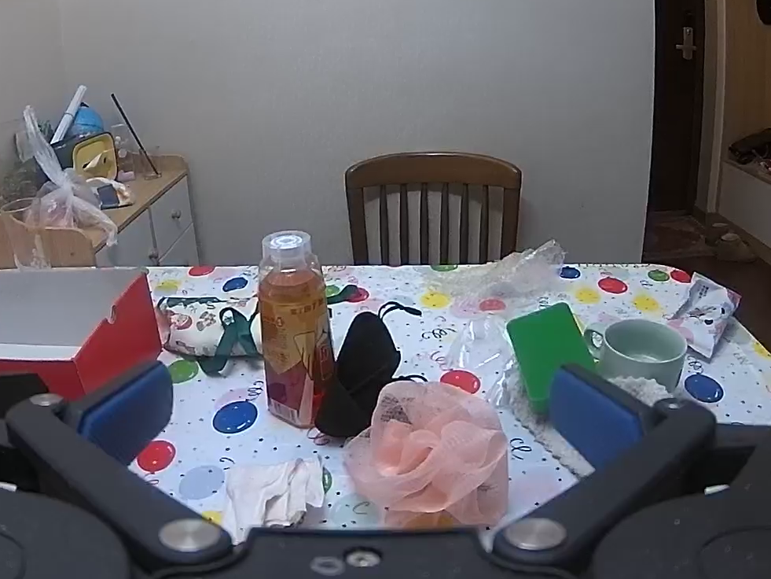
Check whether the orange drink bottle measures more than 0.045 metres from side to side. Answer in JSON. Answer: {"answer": true}
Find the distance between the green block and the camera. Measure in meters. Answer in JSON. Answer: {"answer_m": 0.524}
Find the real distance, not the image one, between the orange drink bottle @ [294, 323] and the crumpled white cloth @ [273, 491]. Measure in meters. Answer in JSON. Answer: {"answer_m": 0.146}
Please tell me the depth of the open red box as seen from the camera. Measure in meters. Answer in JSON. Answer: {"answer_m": 0.670}
